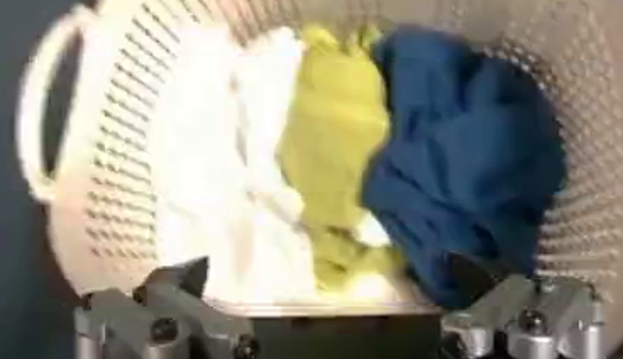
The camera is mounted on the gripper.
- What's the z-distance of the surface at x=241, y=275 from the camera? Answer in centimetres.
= 45
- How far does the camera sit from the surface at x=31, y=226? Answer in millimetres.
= 512
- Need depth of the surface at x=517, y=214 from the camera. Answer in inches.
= 16
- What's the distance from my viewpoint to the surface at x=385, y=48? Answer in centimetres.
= 44
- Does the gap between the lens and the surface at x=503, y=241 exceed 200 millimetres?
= Yep
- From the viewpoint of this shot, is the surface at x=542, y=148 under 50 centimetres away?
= Yep
